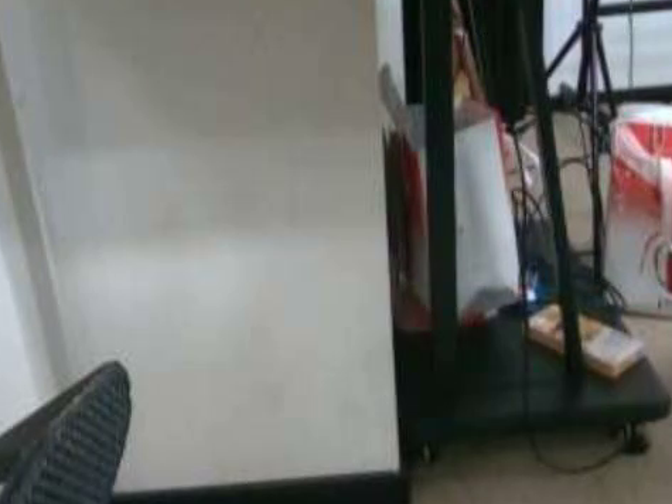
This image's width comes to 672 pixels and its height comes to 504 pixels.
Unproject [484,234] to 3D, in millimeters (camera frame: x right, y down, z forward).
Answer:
(239, -19, 1101)

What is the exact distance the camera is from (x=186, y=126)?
2.774 feet

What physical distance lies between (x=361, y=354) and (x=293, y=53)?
1.007 feet

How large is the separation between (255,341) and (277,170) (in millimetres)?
179

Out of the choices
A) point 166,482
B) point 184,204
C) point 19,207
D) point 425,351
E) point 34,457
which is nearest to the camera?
point 34,457

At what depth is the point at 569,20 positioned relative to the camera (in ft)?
8.794

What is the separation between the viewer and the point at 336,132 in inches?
33.32

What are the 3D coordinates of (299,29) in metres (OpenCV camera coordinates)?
(-0.042, -0.193, 0.816)

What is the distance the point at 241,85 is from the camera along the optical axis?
2.730ft

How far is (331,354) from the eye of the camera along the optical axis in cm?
92.1

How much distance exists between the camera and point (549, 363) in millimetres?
1099

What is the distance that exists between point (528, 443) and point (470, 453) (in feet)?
0.309

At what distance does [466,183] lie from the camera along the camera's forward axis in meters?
1.080

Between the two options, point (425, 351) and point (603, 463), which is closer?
point (603, 463)

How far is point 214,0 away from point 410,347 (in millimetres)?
566

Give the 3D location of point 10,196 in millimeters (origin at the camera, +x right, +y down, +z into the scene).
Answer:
(-355, -44, 762)

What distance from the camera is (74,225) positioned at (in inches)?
34.58

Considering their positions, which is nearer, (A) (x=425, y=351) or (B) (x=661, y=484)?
(B) (x=661, y=484)

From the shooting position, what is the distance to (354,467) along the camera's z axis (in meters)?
0.968

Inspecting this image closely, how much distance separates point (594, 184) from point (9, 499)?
1525 millimetres

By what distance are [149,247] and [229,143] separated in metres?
0.148

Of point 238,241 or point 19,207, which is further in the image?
point 238,241

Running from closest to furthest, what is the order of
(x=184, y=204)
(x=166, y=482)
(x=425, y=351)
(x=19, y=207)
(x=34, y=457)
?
1. (x=34, y=457)
2. (x=19, y=207)
3. (x=184, y=204)
4. (x=166, y=482)
5. (x=425, y=351)
